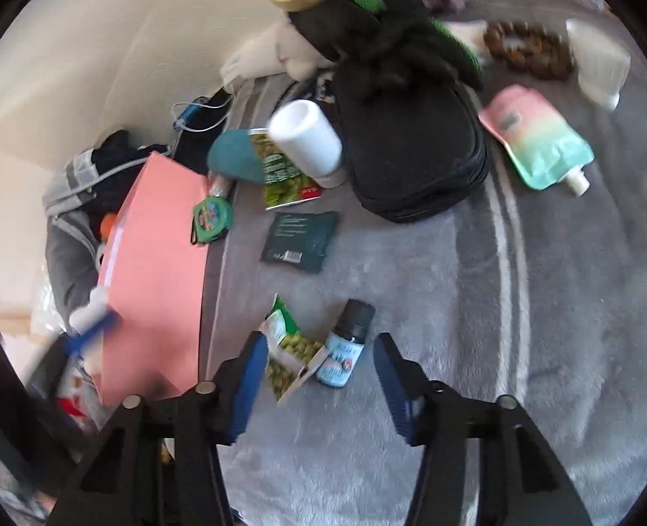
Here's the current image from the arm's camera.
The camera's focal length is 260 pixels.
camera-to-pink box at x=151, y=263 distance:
27cm
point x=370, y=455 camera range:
13cm
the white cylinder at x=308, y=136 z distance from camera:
17cm
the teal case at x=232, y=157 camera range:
27cm
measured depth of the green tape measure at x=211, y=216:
31cm
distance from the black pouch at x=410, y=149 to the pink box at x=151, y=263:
30cm
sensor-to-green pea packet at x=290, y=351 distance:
18cm
